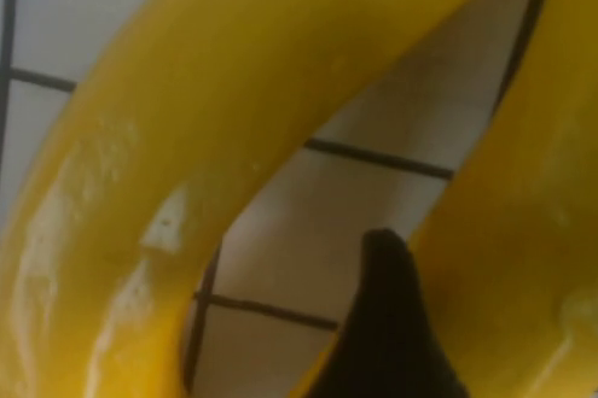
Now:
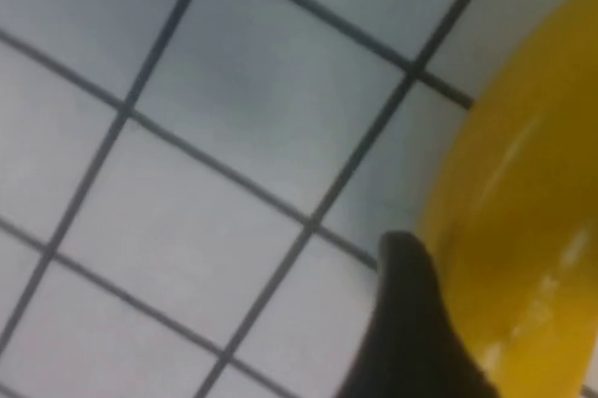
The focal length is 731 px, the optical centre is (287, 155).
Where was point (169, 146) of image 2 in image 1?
out of view
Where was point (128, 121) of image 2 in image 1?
out of view
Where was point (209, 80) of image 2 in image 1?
out of view
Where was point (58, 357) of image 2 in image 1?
out of view
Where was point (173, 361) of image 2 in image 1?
out of view
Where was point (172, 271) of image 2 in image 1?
out of view
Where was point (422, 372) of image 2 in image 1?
on the gripper
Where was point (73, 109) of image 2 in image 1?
out of view
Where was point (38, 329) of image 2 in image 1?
out of view
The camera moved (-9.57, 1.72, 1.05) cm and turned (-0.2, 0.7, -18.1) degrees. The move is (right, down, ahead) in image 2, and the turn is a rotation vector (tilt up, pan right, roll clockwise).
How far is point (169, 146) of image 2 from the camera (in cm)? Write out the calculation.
Match in image 1: out of view, so can't triangulate
Depth by eye ≈ 16.7 cm
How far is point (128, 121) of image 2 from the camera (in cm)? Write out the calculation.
Match in image 1: out of view, so can't triangulate
Depth by eye ≈ 16.7 cm
